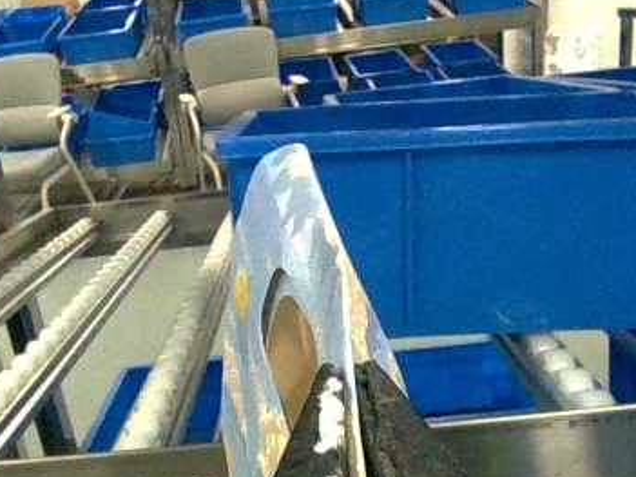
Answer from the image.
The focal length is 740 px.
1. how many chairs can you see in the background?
There are two chairs in view.
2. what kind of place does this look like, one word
warehouse
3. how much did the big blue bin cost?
can't tell from a photo
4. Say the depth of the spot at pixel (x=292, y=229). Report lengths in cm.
approx. 14.3 cm
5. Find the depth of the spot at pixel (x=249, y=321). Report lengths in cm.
approx. 17.3 cm
